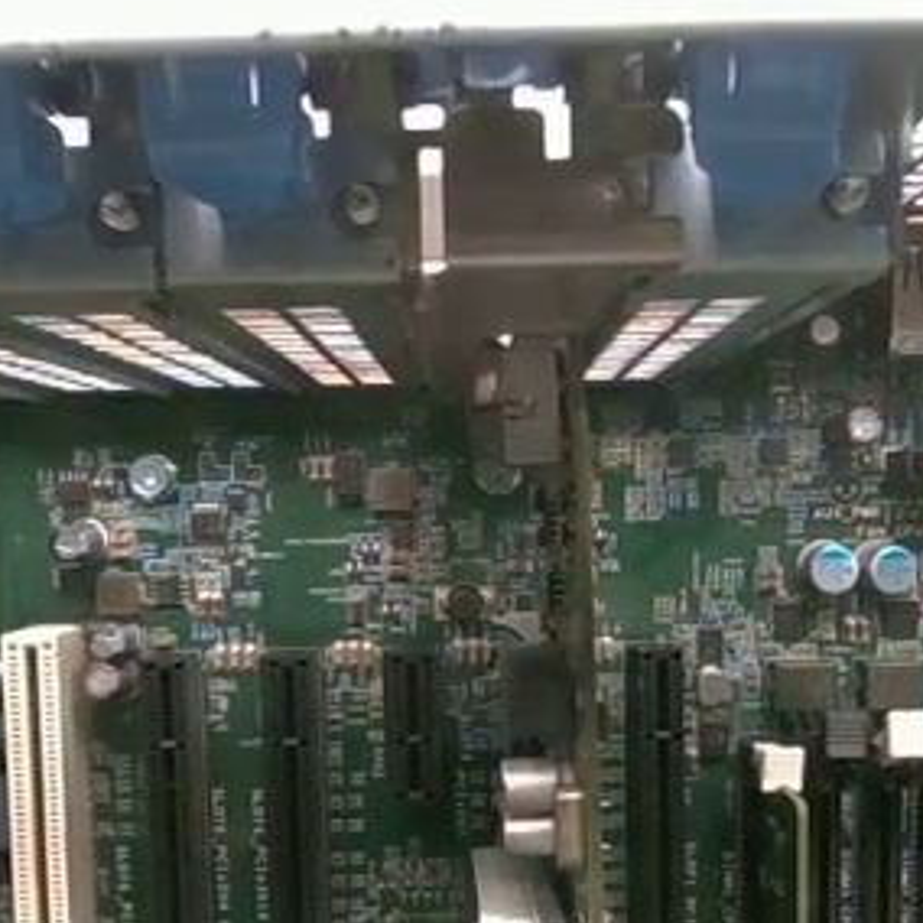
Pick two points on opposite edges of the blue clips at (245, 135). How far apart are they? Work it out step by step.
True size ≈ 1.2 cm
Edge pixels: (146, 146), (311, 129)
Size in pixels = sqrt((311 - 146)^2 + (146 - 129)^2) = 166 px
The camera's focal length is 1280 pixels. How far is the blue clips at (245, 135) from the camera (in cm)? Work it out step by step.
Distance from the camera = focal length * true size / size in pixels = 1280 * 1.2 / 166 = 9.3 cm
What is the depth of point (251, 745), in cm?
22.0
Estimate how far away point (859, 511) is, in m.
0.22
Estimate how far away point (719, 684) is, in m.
0.22
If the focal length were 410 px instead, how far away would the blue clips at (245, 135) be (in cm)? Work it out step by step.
Distance from the camera = focal length * true size / size in pixels = 410 * 1.2 / 166 = 3.0 cm
